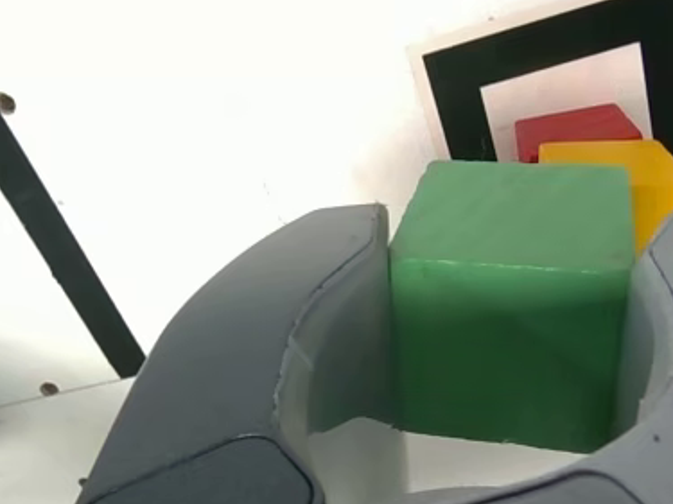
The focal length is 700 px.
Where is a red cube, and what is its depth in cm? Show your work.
Position in the image: (575, 130)
Edges: (516, 141), (631, 121)
Span in pixels = sqrt((631 - 516)^2 + (141 - 121)^2) = 117 px
True span: about 4.3 cm
Distance = focal length * true span / span in pixels = 700 * 4.3 / 117 = 25.7 cm
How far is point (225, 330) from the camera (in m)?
0.090
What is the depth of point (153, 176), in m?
0.296
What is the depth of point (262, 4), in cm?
26.0
